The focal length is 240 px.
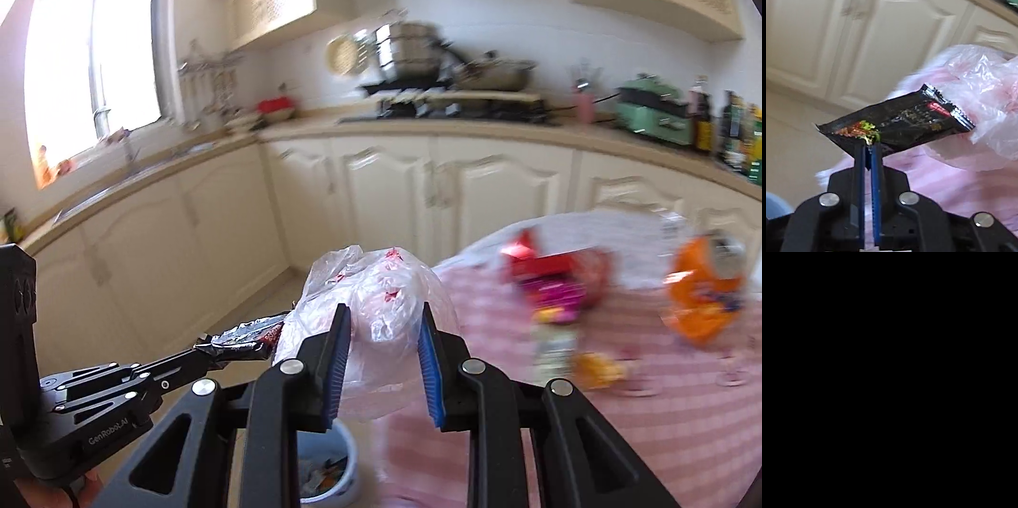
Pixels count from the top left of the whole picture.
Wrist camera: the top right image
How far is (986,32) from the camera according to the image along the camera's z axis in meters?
0.830

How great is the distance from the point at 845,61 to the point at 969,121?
89.3 centimetres

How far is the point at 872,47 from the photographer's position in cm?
91.8

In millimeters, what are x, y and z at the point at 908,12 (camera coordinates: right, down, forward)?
(69, -408, 810)

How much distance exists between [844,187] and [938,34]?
873 millimetres

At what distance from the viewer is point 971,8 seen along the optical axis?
0.774m

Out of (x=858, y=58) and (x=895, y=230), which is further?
(x=858, y=58)

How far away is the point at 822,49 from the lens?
94.0 cm

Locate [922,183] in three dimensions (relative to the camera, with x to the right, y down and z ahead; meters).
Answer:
(0.035, 0.064, 0.263)

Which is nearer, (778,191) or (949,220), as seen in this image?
(949,220)

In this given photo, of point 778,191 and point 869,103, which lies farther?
point 869,103

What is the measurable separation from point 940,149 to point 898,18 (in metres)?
0.777

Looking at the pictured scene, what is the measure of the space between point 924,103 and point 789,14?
911mm

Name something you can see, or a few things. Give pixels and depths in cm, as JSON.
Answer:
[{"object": "desk", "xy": [1000, 189], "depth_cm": 21.1}, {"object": "flat black foil snack wrapper", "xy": [898, 123], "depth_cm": 14.8}]

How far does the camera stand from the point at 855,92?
1.076 m

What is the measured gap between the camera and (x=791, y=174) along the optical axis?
886mm

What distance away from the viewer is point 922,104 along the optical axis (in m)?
0.159

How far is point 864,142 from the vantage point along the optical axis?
0.447 ft
